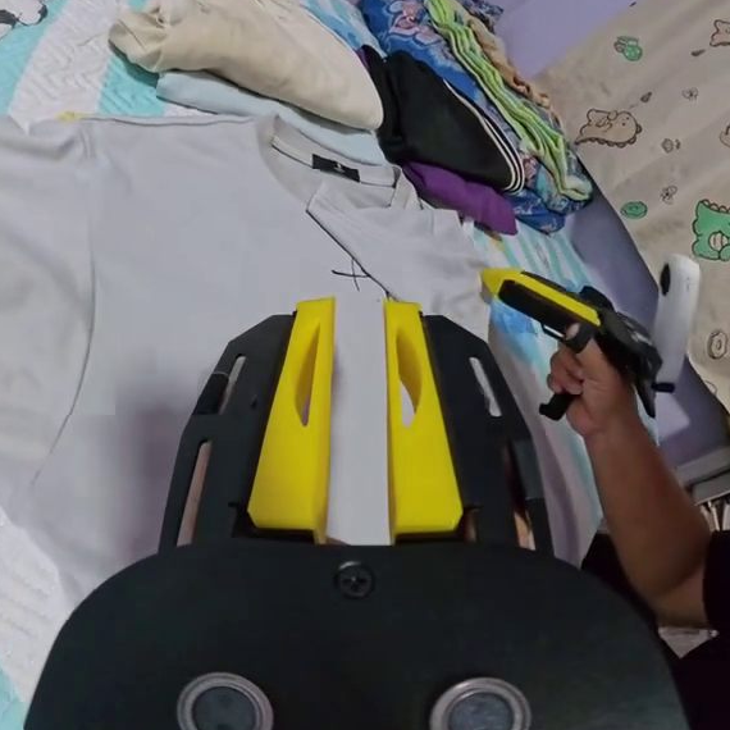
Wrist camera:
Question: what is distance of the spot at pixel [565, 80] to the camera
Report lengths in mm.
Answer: 1098

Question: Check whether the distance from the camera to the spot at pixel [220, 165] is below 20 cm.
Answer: No.

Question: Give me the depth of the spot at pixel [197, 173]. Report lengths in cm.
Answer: 29.6

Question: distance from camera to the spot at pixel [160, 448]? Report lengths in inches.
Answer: 8.5

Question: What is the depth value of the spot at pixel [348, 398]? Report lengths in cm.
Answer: 34.1

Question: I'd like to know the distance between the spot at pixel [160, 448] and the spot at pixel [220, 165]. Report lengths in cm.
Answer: 28.1

